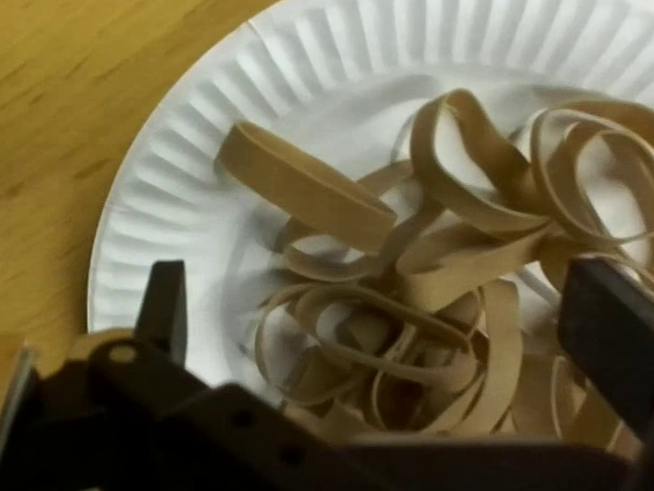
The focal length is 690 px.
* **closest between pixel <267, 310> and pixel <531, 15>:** pixel <531, 15>
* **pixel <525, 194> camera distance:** 22 centimeters
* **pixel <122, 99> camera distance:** 21 centimeters
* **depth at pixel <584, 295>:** 16 centimeters
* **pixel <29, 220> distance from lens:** 22 centimeters
